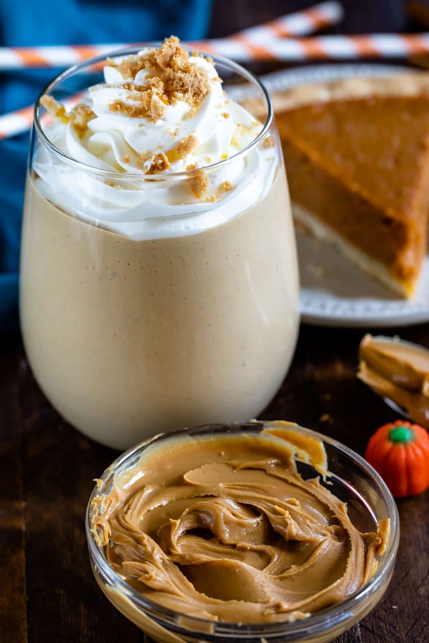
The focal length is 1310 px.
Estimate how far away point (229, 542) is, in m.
0.392
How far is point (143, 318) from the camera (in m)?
0.408
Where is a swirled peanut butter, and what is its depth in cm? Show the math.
Location: (234, 526)
Edge pixels: (93, 508), (383, 544)
Size in the image = √((383 − 93)² + (544 − 508)²) = 292 px
Real size ≈ 8.9 cm
Distance from the camera = focal length × real size ÷ size in the image = 1310 × 8.9 ÷ 292 = 39.9 cm
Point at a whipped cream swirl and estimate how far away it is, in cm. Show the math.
Location: (154, 148)
Edge pixels: (35, 154), (271, 146)
Size in the image = √((271 − 35)² + (154 − 146)²) = 236 px
Real size ≈ 7.2 cm
Distance from the camera = focal length × real size ÷ size in the image = 1310 × 7.2 ÷ 236 = 40.0 cm
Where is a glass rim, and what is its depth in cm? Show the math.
Location: (262, 627)
Edge pixels: (88, 538), (393, 565)
Size in the image = √((393 − 88)² + (565 − 538)²) = 306 px
Real size ≈ 8.7 cm
Distance from the camera = focal length × real size ÷ size in the image = 1310 × 8.7 ÷ 306 = 37.2 cm
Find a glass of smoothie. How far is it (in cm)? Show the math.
Location: (157, 245)
Edge pixels: (157, 44), (157, 429)
Size in the image = 429 − 44 = 385 px
Real size ≈ 12.1 cm
Distance from the camera = focal length × real size ÷ size in the image = 1310 × 12.1 ÷ 385 = 41.2 cm
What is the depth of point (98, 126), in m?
0.398
